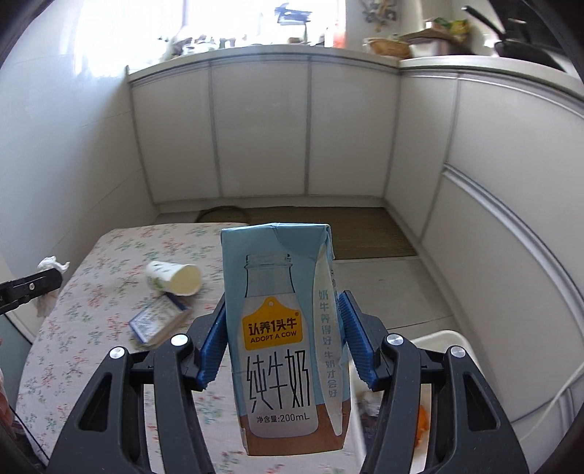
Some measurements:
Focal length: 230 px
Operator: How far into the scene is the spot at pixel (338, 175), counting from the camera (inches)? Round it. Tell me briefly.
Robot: The z-distance from the camera to the spot at pixel (338, 175) is 39 in.
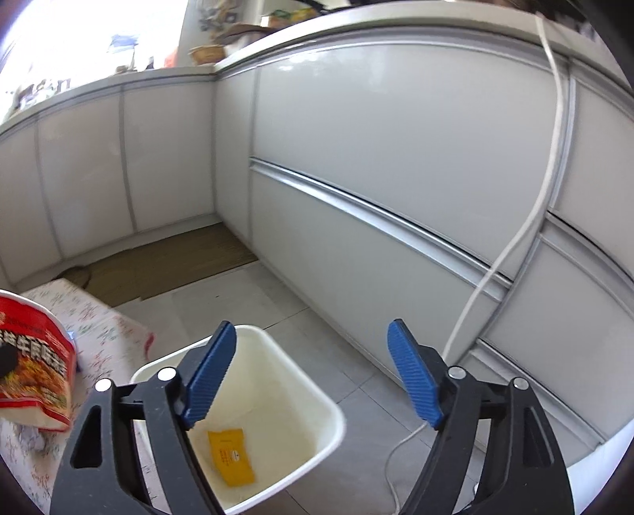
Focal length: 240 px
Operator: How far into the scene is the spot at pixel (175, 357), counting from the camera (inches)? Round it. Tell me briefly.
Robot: The z-distance from the camera to the spot at pixel (175, 357) is 11 in.
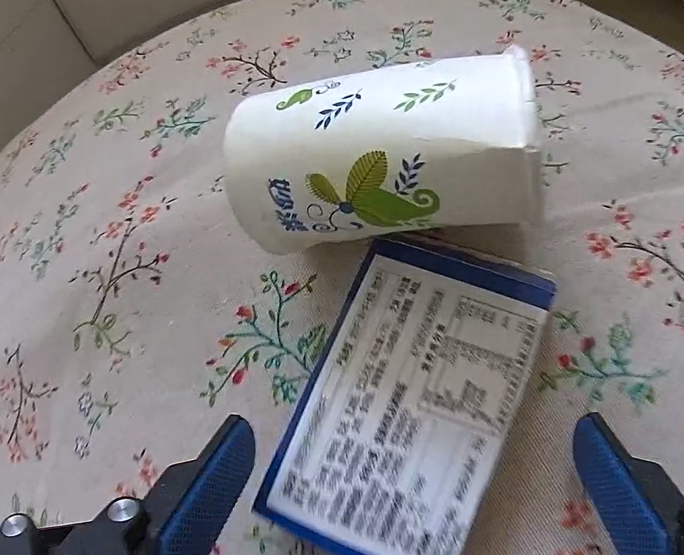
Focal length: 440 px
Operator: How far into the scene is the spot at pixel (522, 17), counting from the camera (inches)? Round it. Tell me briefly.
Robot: The z-distance from the camera to the spot at pixel (522, 17) is 8 in.
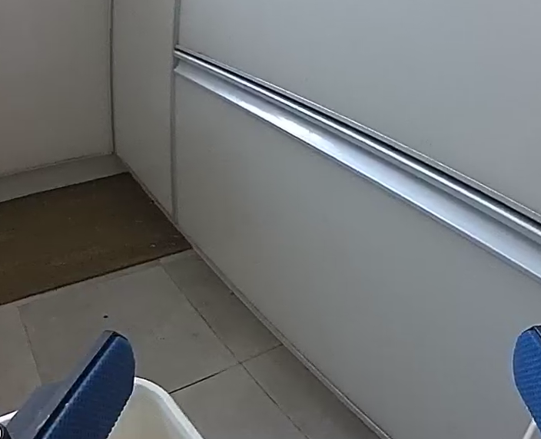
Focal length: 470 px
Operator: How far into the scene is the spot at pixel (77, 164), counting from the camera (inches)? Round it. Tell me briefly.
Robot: The z-distance from the camera to the spot at pixel (77, 164) is 44 in.
